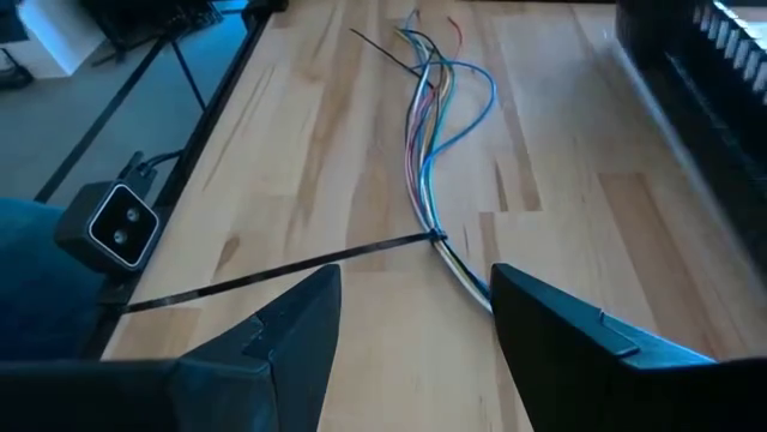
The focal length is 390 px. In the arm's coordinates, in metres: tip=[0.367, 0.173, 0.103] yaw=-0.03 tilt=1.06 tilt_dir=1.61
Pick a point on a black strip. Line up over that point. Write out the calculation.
Black strip: at (433, 235)
Spot straight below the gripper: (430, 396)
Offset right in the image ~ 0.009 m
Offset up in the image ~ 0.100 m
Image right, in the arm's axes = (cos(yaw), sin(yaw)) = (cos(-0.03), sin(-0.03)) = (1.000, -0.030)
Image up, in the arm's axes = (-sin(yaw), cos(yaw)) = (0.030, 1.000)
Move = offset right * image right + offset up * image up = 0.009 * (1.000, -0.030) + 0.100 * (0.030, 1.000) = (0.012, 0.100) m
New position = tip + move = (0.367, 0.173) + (0.012, 0.100) = (0.379, 0.273) m
Length of the move = sqrt(0.012**2 + 0.100**2) = 0.101 m
Already lined up (within 0.02 m)? 0.101 >= 0.02, so no
